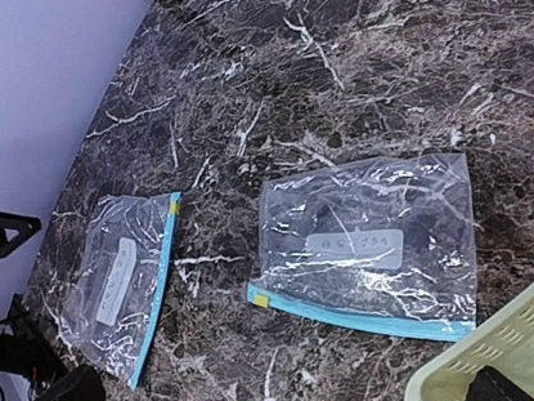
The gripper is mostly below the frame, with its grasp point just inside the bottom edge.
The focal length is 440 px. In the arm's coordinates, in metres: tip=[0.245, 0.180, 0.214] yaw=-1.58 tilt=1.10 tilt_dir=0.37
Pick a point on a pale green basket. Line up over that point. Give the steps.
Pale green basket: pixel (519, 341)
Spot straight below the gripper: (481, 388)
Gap right in the image: about 0.031 m
Gap up in the image: about 0.024 m
Image right, in the arm's axes = (cos(yaw), sin(yaw)) = (cos(-1.58), sin(-1.58)) = (-0.009, -1.000)
Image up, in the arm's axes = (-sin(yaw), cos(yaw)) = (1.000, -0.009)
Move = gap right * image right + gap up * image up = 0.031 * (-0.009, -1.000) + 0.024 * (1.000, -0.009) = (0.024, -0.031) m
New position = tip + move = (0.245, 0.180) + (0.024, -0.031) = (0.269, 0.149) m
Length of the move = sqrt(0.024^2 + (-0.031)^2) = 0.039 m
Lined up before moving (within 0.02 m)? 0.039 >= 0.02, so no
